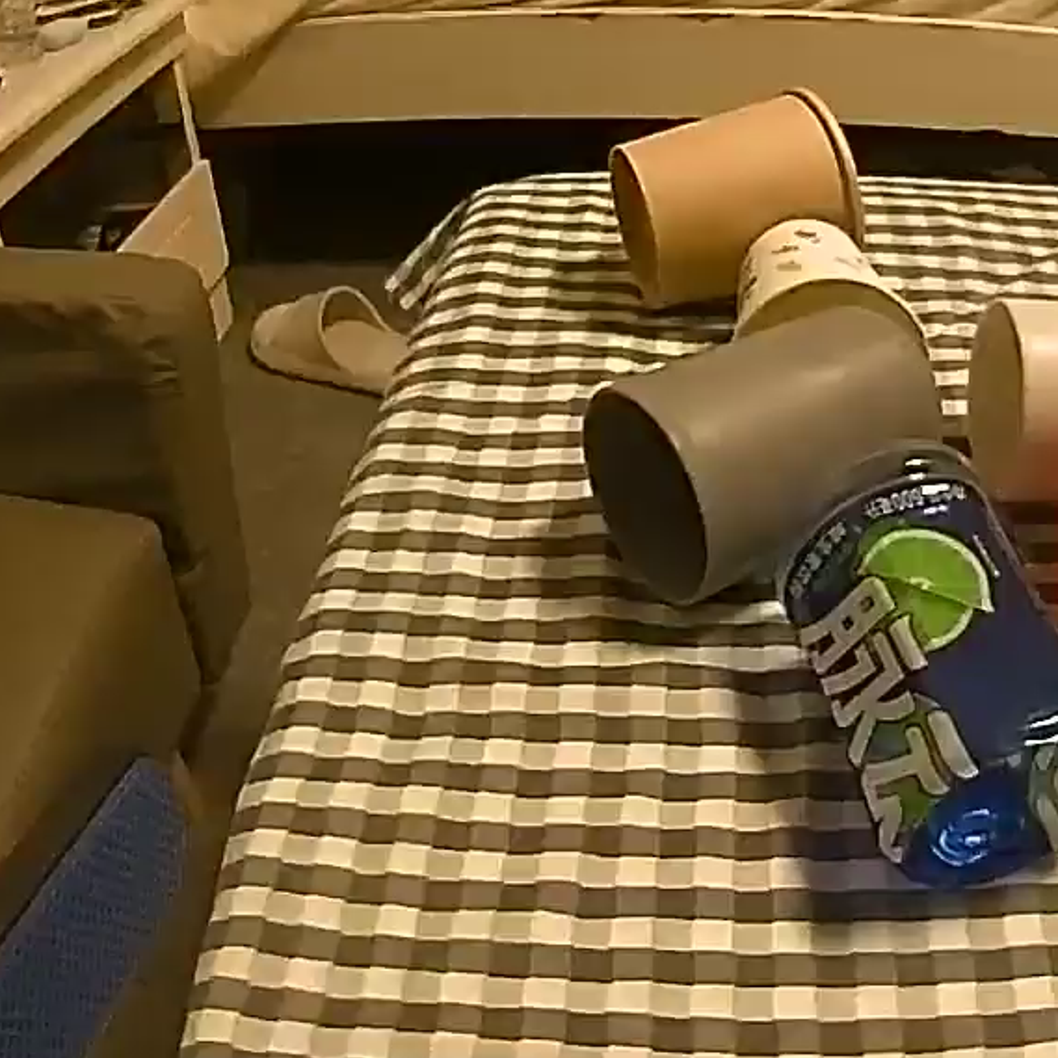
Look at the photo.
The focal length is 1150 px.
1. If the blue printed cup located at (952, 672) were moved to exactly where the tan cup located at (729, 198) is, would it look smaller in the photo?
yes
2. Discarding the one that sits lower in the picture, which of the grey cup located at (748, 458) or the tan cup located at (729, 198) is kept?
the tan cup
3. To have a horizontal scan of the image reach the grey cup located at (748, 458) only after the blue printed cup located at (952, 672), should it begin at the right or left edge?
right
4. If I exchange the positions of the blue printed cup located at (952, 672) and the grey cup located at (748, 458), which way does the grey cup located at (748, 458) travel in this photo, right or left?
right
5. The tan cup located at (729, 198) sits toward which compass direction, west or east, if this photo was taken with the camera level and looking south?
west
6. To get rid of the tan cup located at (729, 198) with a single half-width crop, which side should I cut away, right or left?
right
